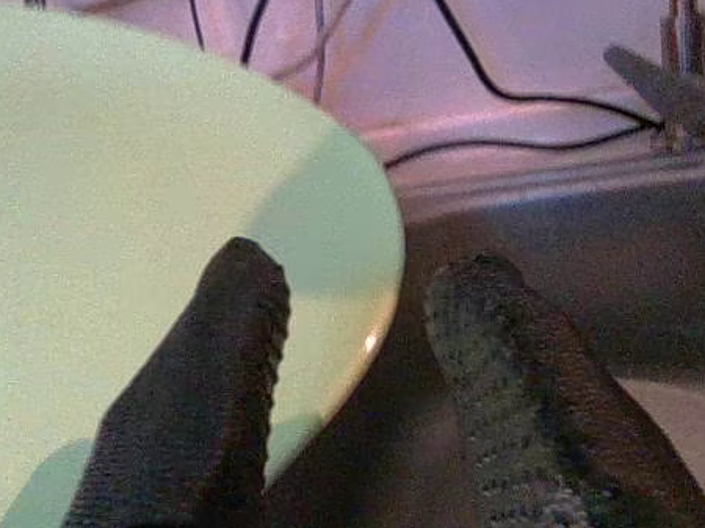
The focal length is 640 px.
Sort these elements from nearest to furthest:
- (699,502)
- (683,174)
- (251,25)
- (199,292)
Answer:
(699,502) < (199,292) < (683,174) < (251,25)

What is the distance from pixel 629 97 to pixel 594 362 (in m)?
0.460

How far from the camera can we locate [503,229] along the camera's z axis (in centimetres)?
45.2

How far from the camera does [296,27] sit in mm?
516

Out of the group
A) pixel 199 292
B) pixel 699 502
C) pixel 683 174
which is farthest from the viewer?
pixel 683 174

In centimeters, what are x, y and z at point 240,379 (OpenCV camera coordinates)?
(-1.2, 1.2, 6.7)

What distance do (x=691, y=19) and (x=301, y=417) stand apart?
0.406m

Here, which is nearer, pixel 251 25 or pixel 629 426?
pixel 629 426

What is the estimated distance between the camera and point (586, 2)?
46.8cm

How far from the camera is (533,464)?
0.067 m

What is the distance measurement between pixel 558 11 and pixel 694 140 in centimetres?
13.9

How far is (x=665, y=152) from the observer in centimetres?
44.9

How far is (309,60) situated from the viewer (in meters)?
0.514

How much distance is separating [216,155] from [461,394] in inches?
5.92

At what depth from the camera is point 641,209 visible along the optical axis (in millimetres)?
425

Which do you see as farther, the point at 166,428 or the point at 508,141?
the point at 508,141

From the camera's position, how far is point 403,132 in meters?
0.544

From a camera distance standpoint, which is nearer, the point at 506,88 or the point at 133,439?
the point at 133,439

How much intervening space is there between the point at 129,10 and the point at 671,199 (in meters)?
0.492

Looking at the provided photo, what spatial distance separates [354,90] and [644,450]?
507 millimetres

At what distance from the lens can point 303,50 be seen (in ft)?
1.715

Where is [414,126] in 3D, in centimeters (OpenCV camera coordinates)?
(5.3, -12.0, 54.2)

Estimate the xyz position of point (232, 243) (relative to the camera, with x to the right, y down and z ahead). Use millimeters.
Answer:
(-19, -3, 98)
